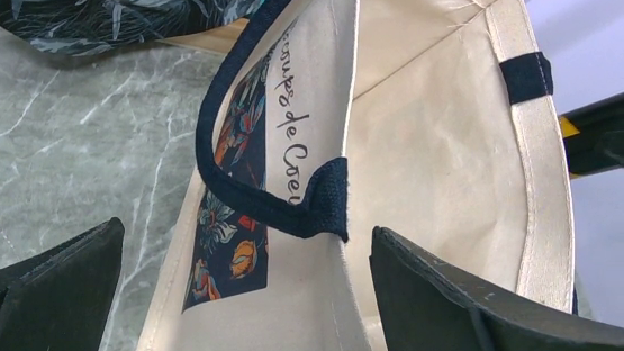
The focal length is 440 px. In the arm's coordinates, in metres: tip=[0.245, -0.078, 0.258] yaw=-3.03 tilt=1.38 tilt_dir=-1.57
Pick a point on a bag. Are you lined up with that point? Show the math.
Bag: at (385, 83)
Where the gripper would land if it went straight down: (94, 328)
Error right in the picture ≈ 0.220 m
Error up in the picture ≈ 0.243 m
Picture right, in the arm's axes = (cos(yaw), sin(yaw)) = (cos(-3.03), sin(-3.03)) = (-0.994, -0.111)
Picture up, in the arm's axes = (-sin(yaw), cos(yaw)) = (0.111, -0.994)
Move = error right × picture right + error up × picture up = 0.220 × (-0.994, -0.111) + 0.243 × (0.111, -0.994) = (-0.192, -0.266) m
Goal = tip + move = (0.245, -0.078) + (-0.192, -0.266) = (0.053, -0.344) m
Length of the move = √((-0.192)² + (-0.266)²) = 0.328 m
Lined up (within 0.02 m)? 0.328 ≥ 0.02, so no
